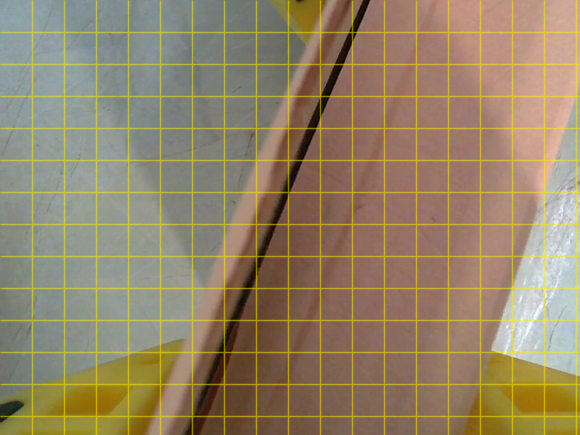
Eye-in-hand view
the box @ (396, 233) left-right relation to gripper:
Right
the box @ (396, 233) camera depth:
6.7 cm
